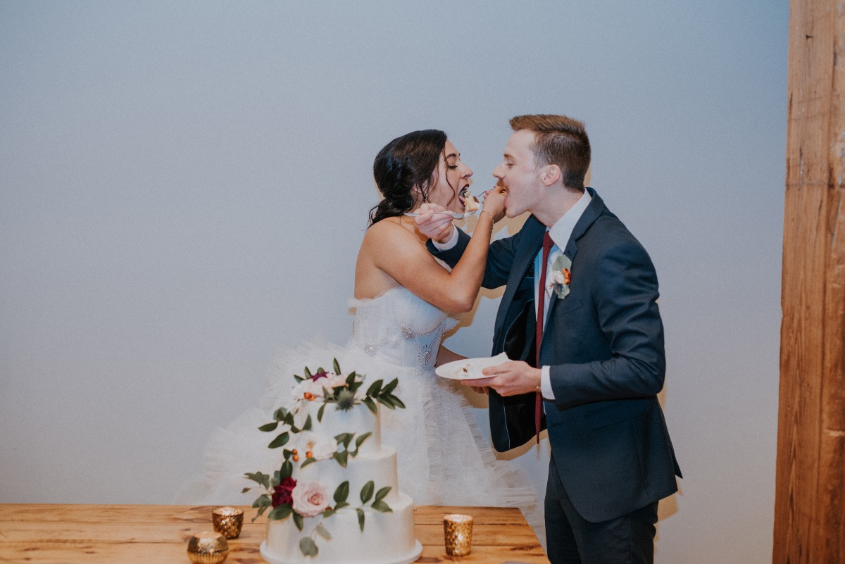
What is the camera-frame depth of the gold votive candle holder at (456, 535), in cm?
206.1
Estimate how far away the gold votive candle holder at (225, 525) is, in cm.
219.1
